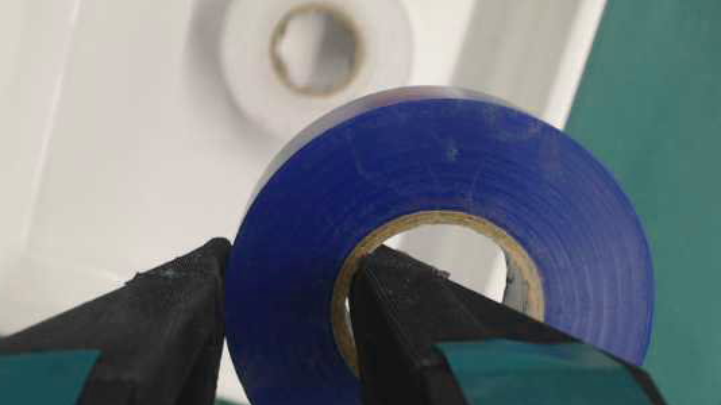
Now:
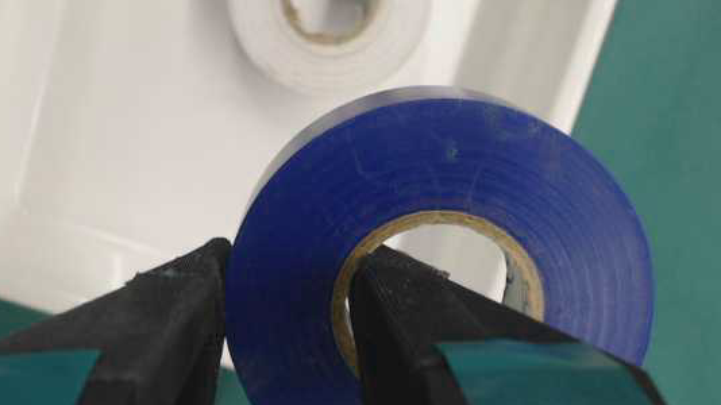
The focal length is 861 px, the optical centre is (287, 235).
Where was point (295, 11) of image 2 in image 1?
[284, 66]
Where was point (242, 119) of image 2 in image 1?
[236, 165]
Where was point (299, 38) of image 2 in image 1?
[288, 91]
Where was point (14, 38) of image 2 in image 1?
[19, 94]
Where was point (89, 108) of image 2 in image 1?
[91, 157]
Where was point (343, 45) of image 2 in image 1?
[330, 96]
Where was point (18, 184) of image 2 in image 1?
[24, 229]
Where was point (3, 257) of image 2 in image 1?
[11, 300]
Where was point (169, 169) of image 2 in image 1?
[167, 213]
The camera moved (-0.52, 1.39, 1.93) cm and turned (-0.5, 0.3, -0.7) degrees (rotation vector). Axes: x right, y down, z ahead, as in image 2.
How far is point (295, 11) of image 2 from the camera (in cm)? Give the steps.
Same point in image 1: (284, 66)
Lens distortion: small
Without the rotation = (284, 66) rotated by (0.5, -0.3, 0.7) degrees = (282, 58)
Shift in y = 58 - 11 = 47 px
Pixels from centre = 58 - 235 = -177 px
Depth = (focal length × move down - pixels from centre × move ahead) / shift = (861 × 1.39 - (-177) × 1.93) / 47 = (1196.79 - (-341.61)) / 47 = 1538.4 / 47 = 32.7 cm
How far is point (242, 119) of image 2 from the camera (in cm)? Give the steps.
Same point in image 1: (236, 165)
Lens distortion: small
Without the rotation = (236, 165) rotated by (0.5, -0.3, 0.7) degrees = (232, 157)
Shift in y = 157 - 119 = 38 px
Pixels from centre = 157 - 235 = -78 px
Depth = (focal length × move down - pixels from centre × move ahead) / shift = (861 × 1.39 - (-78) × 1.93) / 38 = (1196.79 - (-150.54)) / 38 = 1347.33 / 38 = 35.5 cm
